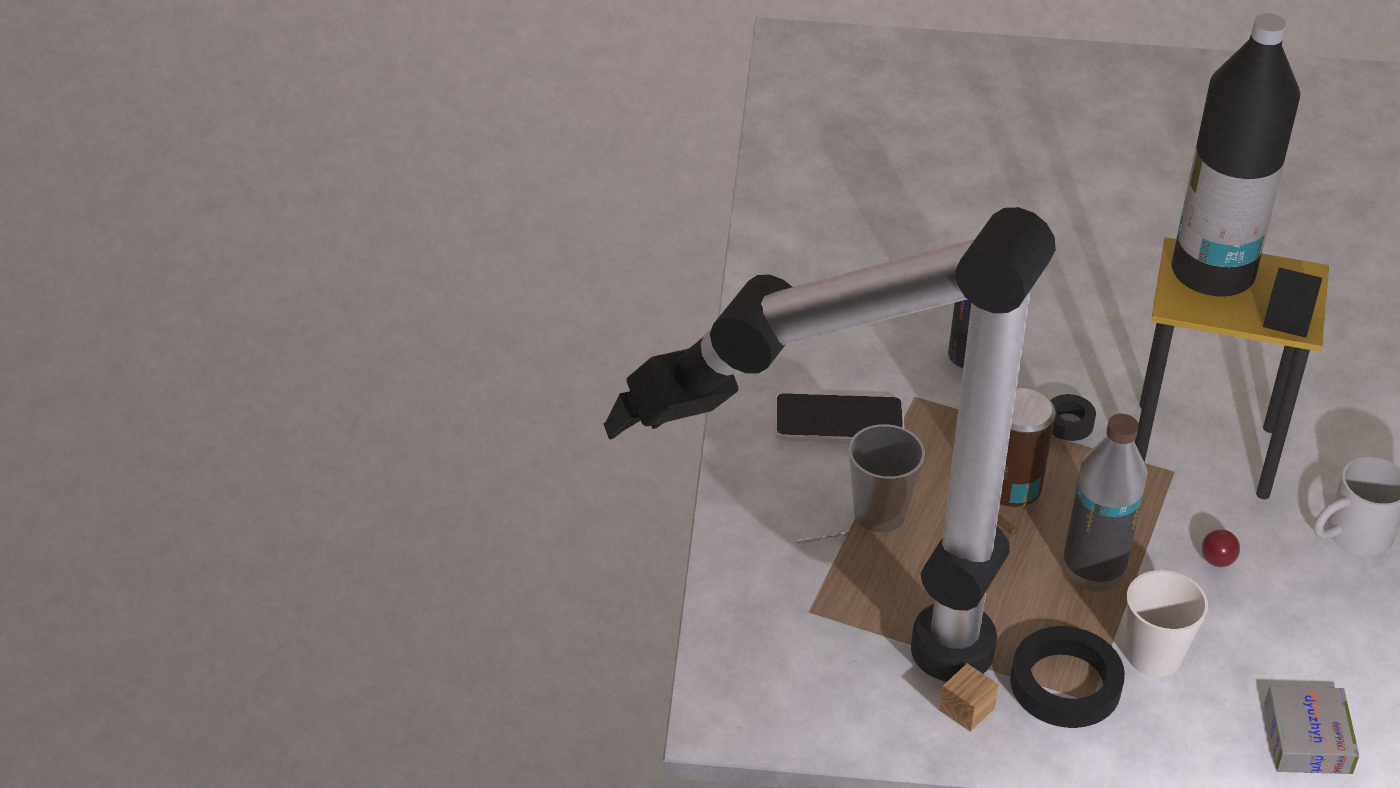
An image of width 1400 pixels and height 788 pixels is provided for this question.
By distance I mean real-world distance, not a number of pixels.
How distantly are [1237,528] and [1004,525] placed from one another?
0.825 feet

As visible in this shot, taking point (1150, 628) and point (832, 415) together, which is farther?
point (832, 415)

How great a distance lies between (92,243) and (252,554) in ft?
2.705

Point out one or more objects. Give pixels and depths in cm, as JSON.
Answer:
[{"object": "cup", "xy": [1162, 620], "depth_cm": 241.3}, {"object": "mug", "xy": [1364, 507], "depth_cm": 247.1}]

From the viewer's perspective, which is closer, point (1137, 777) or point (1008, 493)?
point (1137, 777)

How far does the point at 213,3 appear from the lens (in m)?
4.726

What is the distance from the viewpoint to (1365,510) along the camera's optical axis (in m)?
2.473

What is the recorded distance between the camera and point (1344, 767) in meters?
2.299

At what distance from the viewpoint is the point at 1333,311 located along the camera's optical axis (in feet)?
9.171

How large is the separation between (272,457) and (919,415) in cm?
149.8

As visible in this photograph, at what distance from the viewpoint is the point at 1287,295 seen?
2.389 meters

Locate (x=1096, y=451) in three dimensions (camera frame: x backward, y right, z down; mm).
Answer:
(-2374, 396, 57)

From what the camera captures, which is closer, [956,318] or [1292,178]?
[956,318]

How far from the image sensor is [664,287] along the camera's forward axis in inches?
163.05

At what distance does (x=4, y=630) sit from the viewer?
3549 millimetres

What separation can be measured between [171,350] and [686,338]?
868 mm

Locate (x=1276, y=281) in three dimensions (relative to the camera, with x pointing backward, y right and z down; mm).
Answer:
(-2405, 584, -114)

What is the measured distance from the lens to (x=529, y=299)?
13.487 feet
